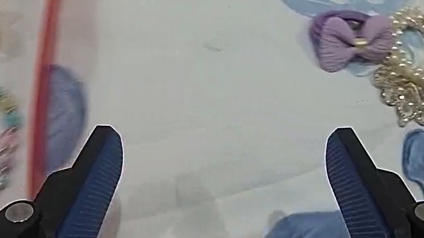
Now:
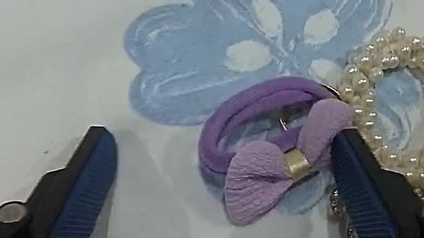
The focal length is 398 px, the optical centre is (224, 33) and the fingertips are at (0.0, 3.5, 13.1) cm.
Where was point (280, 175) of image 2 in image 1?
[351, 43]
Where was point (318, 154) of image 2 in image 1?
[371, 40]
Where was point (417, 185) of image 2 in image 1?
[420, 83]
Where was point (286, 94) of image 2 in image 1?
[355, 15]
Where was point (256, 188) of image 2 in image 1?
[338, 45]
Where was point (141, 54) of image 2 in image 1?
out of view
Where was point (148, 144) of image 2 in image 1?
[285, 18]
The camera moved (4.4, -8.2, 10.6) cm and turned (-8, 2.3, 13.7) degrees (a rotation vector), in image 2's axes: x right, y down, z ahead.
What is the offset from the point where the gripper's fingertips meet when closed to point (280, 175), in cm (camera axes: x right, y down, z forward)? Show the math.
Match in image 1: (351, 43)
Lens distortion: small
With the camera's turn undone = (351, 43) rotated by (8, -2.3, -13.7) degrees = (327, -41)
Disparity in y = -41 − 175 = -216 px
Pixels from centre = -41 − 33 = -74 px
Depth = (focal length × move down − pixels from centre × move ahead) / disparity = (398 × (-8.2) − (-74) × 10.6) / (-216) = (-3263.6 − (-784.4)) / (-216) = -2479.2 / (-216) = 11.5 cm
Right of the camera ≈ 1.7 cm
Down from the camera ≈ 4.3 cm
From the fingertips = (right, down, depth) − fingertips = (1.7, 4.3, 11.5) − (0.0, 3.5, 13.1) = (1.7, 0.8, -1.6) cm
Between the fingers? yes
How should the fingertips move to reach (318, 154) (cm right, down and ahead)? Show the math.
Match in image 1: (371, 40)
Lens distortion: small
With the camera's turn undone = (371, 40) rotated by (8, -2.3, -13.7) degrees = (346, -48)
Disparity in y = -48 − 154 = -202 px
Pixels from centre = -48 − 33 = -81 px
Depth = (focal length × move down − pixels from centre × move ahead) / disparity = (398 × (-8.2) − (-81) × 10.6) / (-202) = (-3263.6 − (-858.6)) / (-202) = -2405 / (-202) = 11.9 cm
Right of the camera ≈ 3.0 cm
Down from the camera ≈ 3.8 cm
From the fingertips = (right, down, depth) − fingertips = (3.0, 3.8, 11.9) − (0.0, 3.5, 13.1) = (3.0, 0.3, -1.2) cm
Between the fingers? maybe
